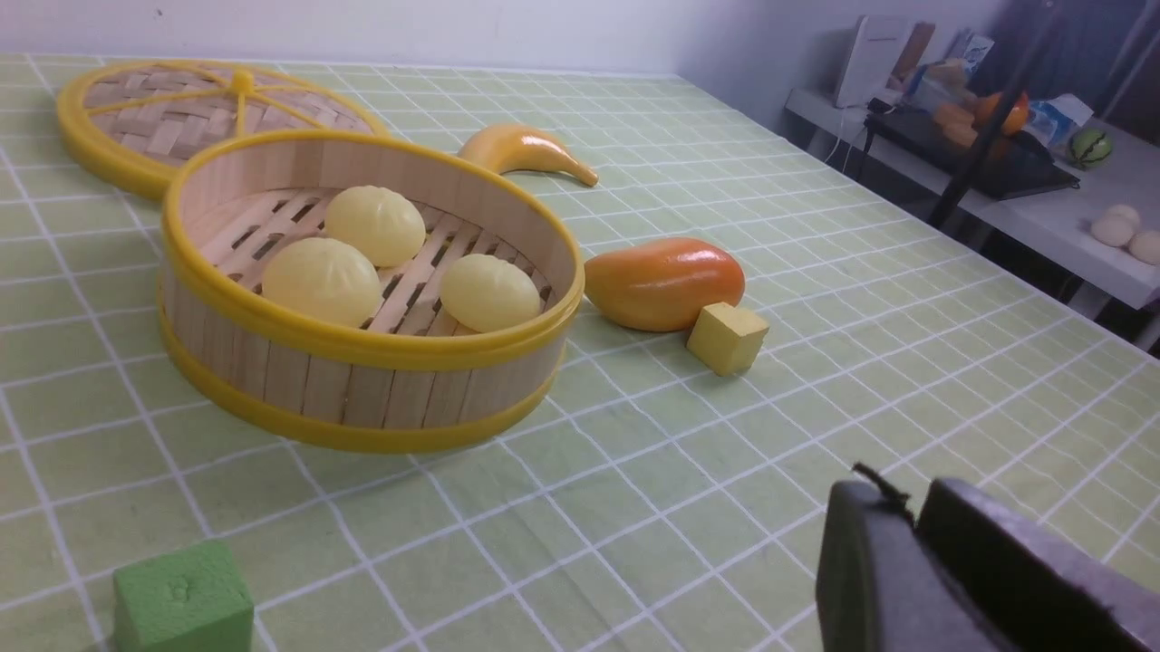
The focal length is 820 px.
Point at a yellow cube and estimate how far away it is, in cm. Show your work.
Location: (730, 329)
Endpoints: (694, 325), (758, 352)
Size in pixels = √((758 - 694)² + (352 - 325)²) = 69 px
Actual size ≈ 4.7 cm
Depth = focal length · actual size / size in pixels = 820 · 4.7 / 69 = 55.9 cm
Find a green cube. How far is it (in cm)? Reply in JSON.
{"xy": [183, 612], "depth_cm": 26.3}
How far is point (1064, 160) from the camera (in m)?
1.55
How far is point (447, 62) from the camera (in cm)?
90.7
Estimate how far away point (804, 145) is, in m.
1.48
